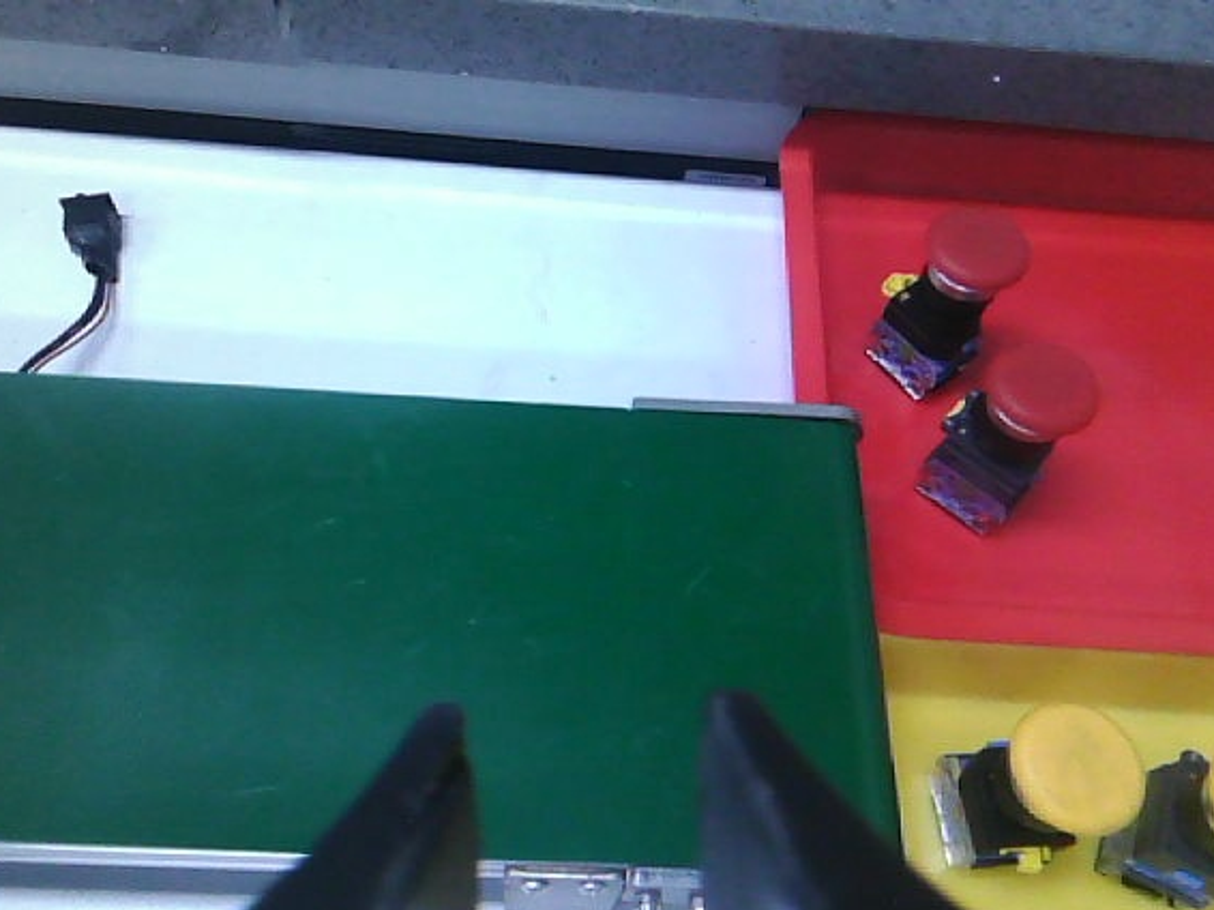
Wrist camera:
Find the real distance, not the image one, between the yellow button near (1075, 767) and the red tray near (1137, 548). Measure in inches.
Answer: 6 in
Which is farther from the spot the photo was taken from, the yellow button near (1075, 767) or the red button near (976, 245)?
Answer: the red button
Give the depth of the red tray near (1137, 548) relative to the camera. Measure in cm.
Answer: 42 cm
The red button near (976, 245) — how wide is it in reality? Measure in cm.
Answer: 4 cm
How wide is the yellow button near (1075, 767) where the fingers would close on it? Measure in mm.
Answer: 36 mm
